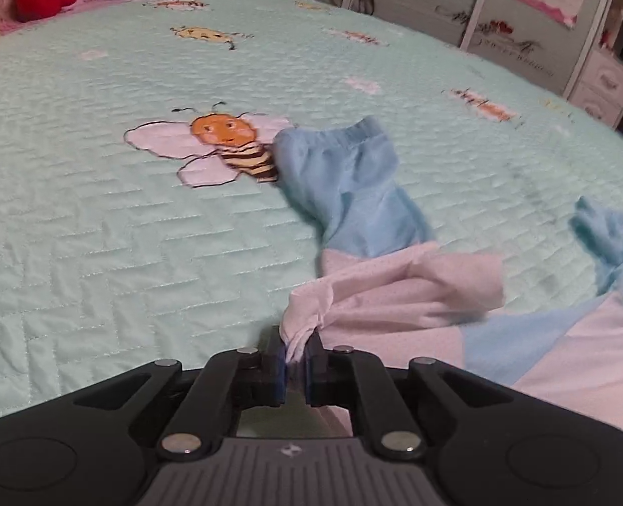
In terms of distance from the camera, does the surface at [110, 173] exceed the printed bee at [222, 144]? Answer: no
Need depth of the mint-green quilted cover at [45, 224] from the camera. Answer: 16.9 centimetres
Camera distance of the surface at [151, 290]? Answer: 16.2 centimetres
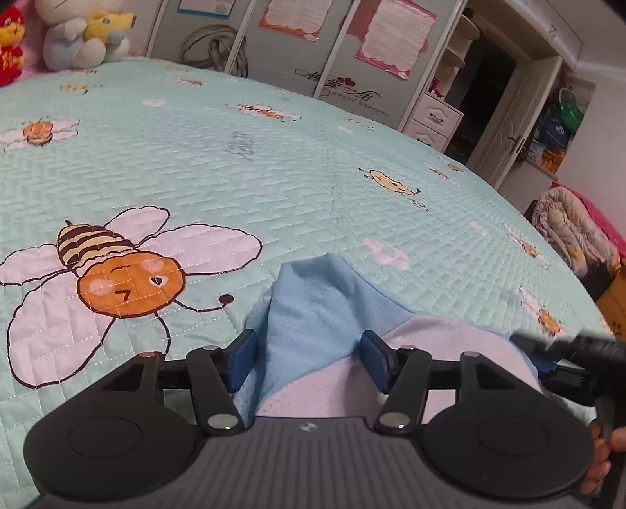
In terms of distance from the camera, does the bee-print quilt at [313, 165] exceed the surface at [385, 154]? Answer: no
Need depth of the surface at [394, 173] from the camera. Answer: 53.5 centimetres
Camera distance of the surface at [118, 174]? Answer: 21.8 centimetres
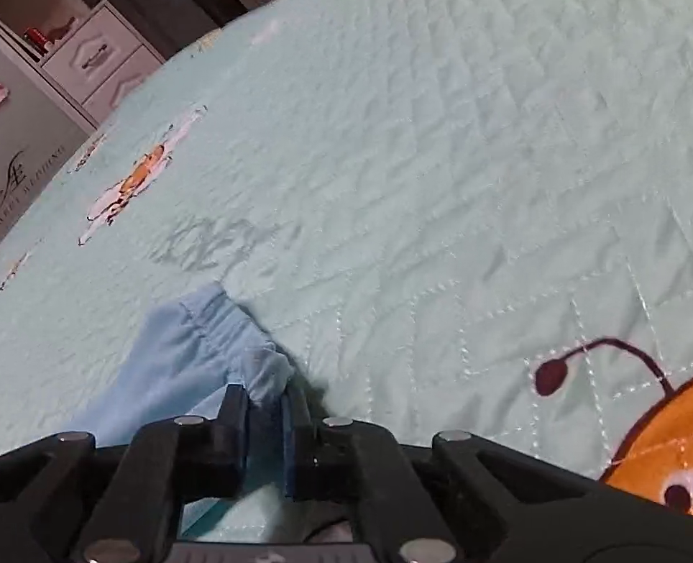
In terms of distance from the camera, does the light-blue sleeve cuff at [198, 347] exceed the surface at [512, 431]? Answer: yes
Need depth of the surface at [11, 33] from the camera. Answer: 158.5 centimetres
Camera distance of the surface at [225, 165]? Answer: 32.6 centimetres
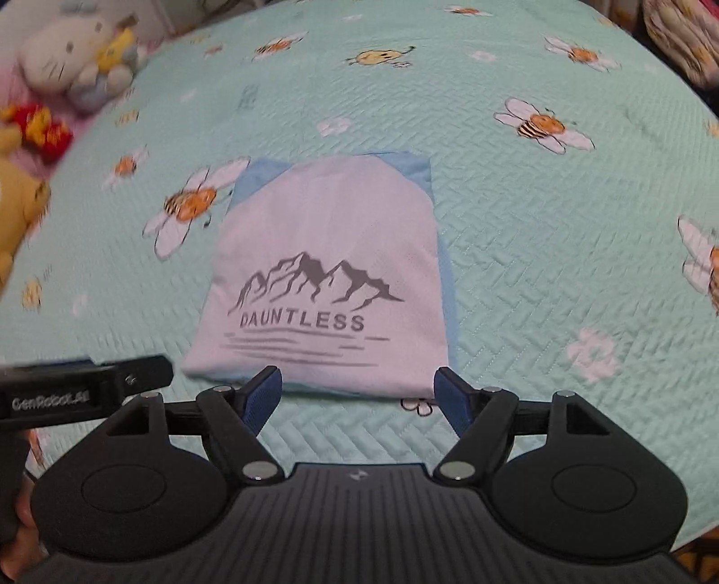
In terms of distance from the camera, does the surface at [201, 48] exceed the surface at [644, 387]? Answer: yes
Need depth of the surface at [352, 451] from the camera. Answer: 24.3 centimetres
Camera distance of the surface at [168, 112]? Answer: 59.7 centimetres
